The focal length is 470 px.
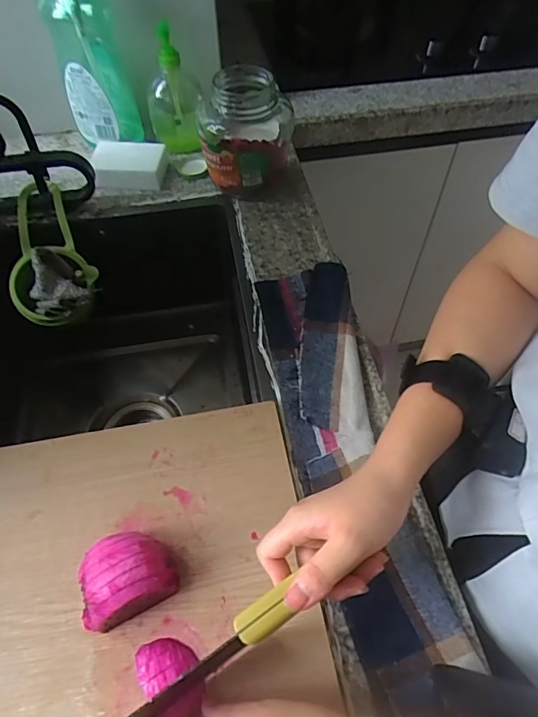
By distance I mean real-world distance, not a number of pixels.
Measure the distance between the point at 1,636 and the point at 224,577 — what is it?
175 mm

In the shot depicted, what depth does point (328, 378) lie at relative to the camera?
496 mm

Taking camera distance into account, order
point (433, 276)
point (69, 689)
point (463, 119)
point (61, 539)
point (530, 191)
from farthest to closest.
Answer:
1. point (433, 276)
2. point (463, 119)
3. point (61, 539)
4. point (69, 689)
5. point (530, 191)

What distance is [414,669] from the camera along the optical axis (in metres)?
0.349

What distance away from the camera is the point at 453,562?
15.73 inches

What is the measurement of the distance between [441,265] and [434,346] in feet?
3.115

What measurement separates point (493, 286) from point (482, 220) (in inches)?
35.47

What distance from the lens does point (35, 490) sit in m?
0.431

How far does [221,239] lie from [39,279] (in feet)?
0.871

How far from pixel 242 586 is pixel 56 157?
1.842ft

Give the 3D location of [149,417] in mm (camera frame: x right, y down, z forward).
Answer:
(-192, 94, 759)

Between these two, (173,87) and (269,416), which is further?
(173,87)

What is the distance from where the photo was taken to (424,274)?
1233 mm

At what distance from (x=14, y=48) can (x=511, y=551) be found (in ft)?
2.978

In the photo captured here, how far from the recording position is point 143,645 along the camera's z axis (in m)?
0.360

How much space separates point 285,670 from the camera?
0.351 metres

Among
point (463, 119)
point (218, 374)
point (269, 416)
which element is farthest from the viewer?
point (463, 119)

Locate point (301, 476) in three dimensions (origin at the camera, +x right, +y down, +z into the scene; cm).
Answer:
(3.1, 10.9, 44.1)

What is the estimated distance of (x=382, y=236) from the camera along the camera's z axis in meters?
1.106

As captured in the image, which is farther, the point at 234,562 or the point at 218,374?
the point at 218,374

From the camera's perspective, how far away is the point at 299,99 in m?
0.855

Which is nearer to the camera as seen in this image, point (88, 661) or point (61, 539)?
point (88, 661)

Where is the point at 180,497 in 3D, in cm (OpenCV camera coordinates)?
(-7.9, 12.5, 42.5)
